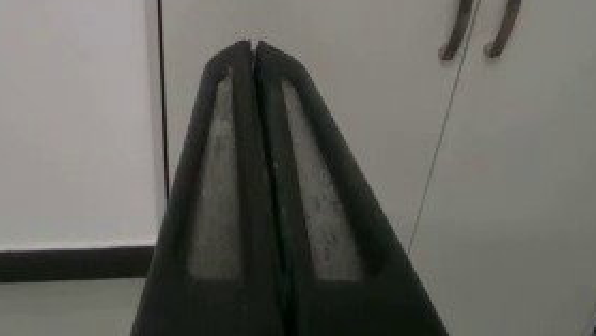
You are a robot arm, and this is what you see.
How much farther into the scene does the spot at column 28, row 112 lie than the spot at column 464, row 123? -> 21.6 centimetres, approximately.
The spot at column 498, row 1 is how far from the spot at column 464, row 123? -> The distance is about 11.2 centimetres.
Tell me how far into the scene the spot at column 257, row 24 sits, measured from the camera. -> Roughly 47.6 centimetres from the viewpoint.
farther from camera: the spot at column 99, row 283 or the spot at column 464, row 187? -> That's the spot at column 99, row 283.
